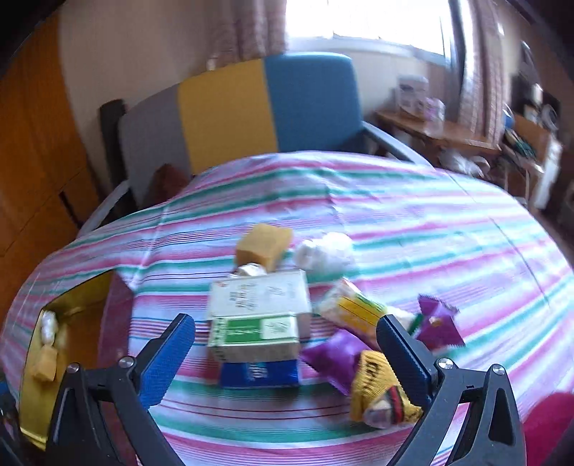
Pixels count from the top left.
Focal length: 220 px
A gripper closing on the yellow sponge at (266, 243) needs an opening of about 6 centimeters.
Comparing the purple wrapper at (333, 358) with the striped bedspread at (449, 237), the object at greater depth is the striped bedspread.
The striped bedspread at (449, 237) and the blue packet at (276, 374) sit about 32 centimeters from each other.
For the yellow sponge at (266, 243) versus the blue packet, the deeper object is the yellow sponge.
